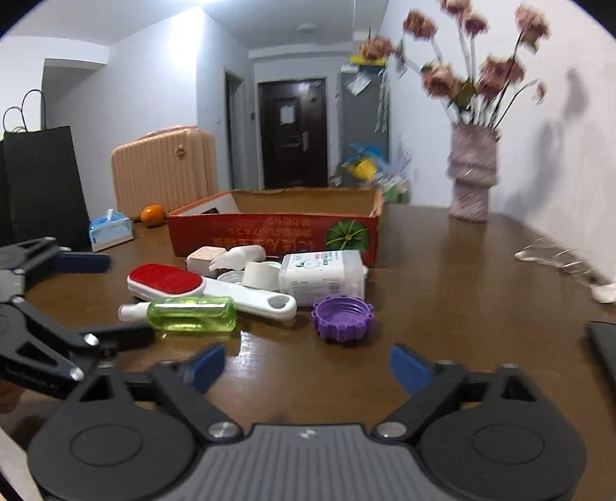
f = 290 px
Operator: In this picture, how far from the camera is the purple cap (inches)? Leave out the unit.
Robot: 10.0
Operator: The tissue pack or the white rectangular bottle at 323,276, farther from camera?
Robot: tissue pack
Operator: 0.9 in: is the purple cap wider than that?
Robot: yes
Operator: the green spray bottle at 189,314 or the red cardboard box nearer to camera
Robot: green spray bottle
